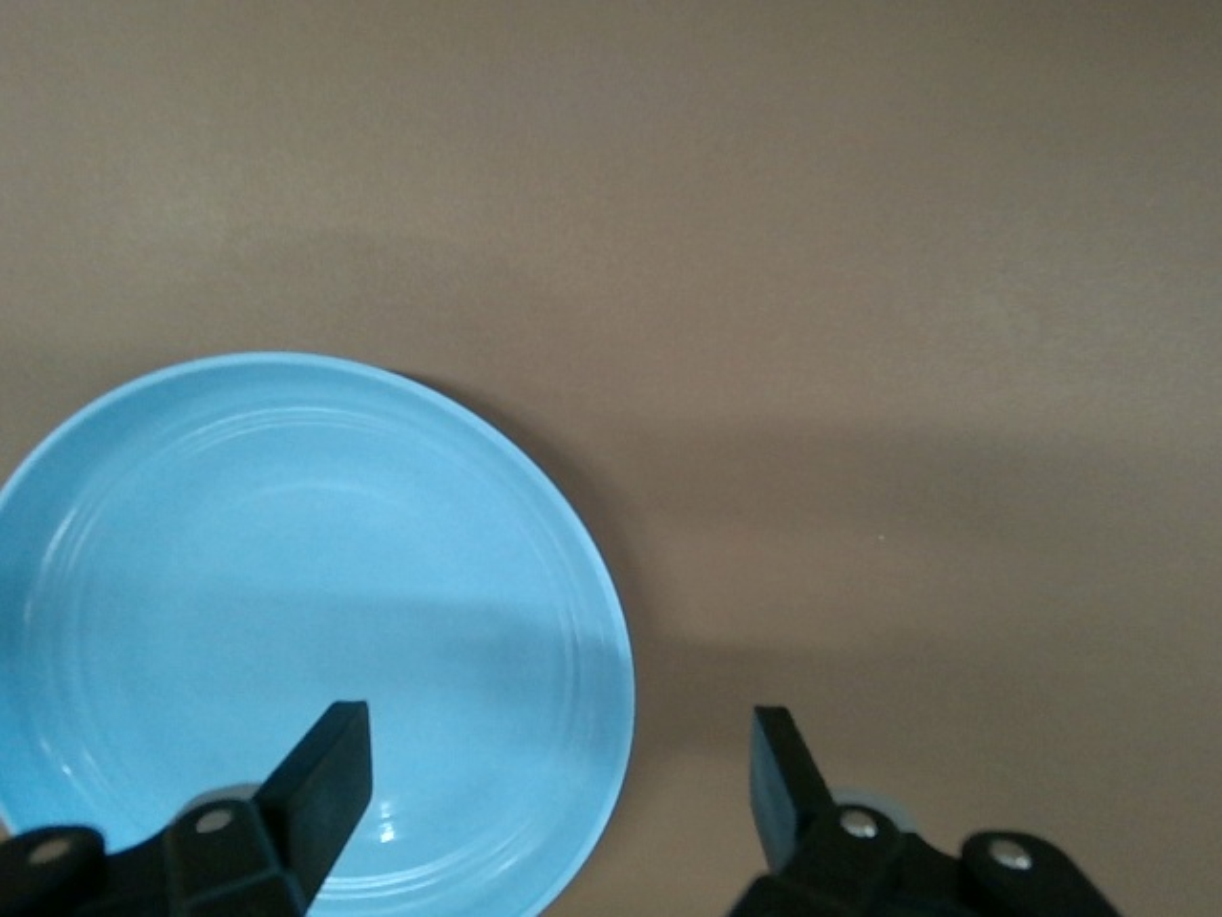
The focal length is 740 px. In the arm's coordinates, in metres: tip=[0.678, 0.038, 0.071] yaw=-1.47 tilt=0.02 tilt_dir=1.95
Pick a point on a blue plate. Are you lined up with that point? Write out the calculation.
Blue plate: at (256, 539)
Spot straight below the gripper: (582, 632)
Error right in the image ≈ -0.101 m
Error up in the image ≈ 0.029 m
Image right, in the arm's axes = (cos(yaw), sin(yaw)) = (cos(-1.47), sin(-1.47)) = (0.101, -0.995)
Image up, in the arm's axes = (-sin(yaw), cos(yaw)) = (0.995, 0.101)
Move = error right × image right + error up × image up = -0.101 × (0.101, -0.995) + 0.029 × (0.995, 0.101) = (0.019, 0.103) m
Target = tip + move = (0.678, 0.038) + (0.019, 0.103) = (0.697, 0.141) m
Length of the move = √(0.019² + 0.103²) = 0.105 m
Lined up (within 0.02 m)? 0.105 ≥ 0.02, so no
